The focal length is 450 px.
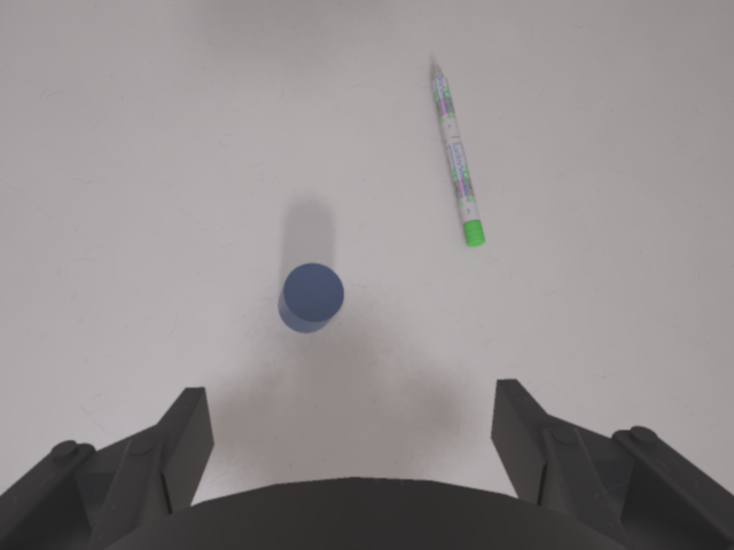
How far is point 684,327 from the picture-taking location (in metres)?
0.324

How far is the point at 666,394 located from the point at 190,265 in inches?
12.08

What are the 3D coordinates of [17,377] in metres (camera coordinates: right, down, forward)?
(-0.162, 0.048, 0.200)

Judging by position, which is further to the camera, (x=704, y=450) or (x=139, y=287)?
(x=704, y=450)

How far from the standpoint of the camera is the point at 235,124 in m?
0.275

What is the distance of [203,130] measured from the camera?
26.8 cm

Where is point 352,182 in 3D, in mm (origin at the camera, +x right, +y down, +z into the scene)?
(-10, -59, 286)

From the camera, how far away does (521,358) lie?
0.279 metres

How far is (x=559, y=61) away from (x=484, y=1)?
0.079 metres

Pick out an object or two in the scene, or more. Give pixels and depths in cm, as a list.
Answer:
- marker (457, 159): 30.2 cm
- cylinder (310, 298): 22.4 cm

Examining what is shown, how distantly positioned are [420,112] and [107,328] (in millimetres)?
242

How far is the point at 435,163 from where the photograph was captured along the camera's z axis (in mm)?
310

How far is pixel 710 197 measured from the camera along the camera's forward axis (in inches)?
14.85

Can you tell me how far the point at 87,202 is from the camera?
23.4cm

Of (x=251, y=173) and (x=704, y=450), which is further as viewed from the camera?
(x=704, y=450)

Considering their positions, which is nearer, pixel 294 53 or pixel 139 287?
pixel 139 287

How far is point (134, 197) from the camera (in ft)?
0.795

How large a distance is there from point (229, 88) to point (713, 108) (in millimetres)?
419
